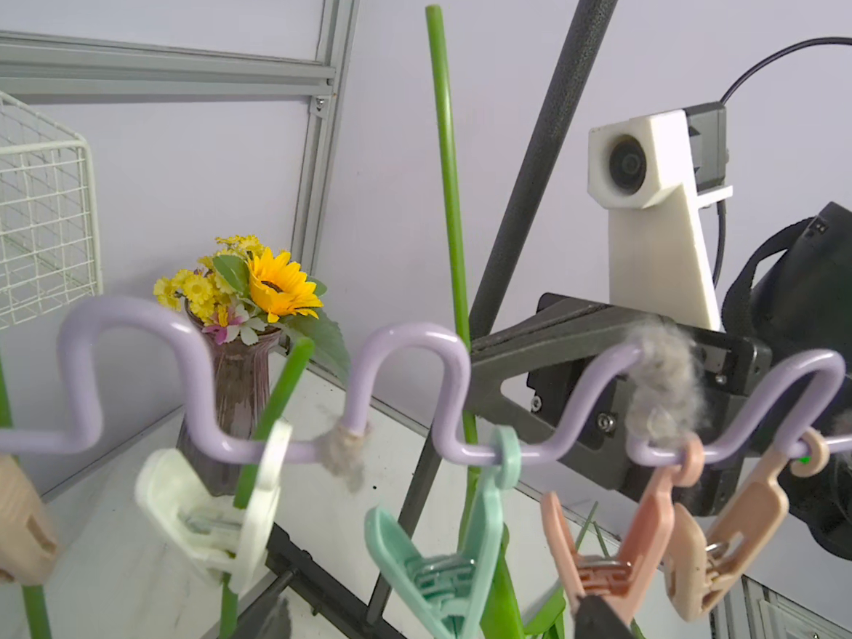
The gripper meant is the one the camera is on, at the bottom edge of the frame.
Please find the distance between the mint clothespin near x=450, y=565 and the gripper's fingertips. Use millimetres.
~37 mm

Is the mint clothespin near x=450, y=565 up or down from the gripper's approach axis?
down

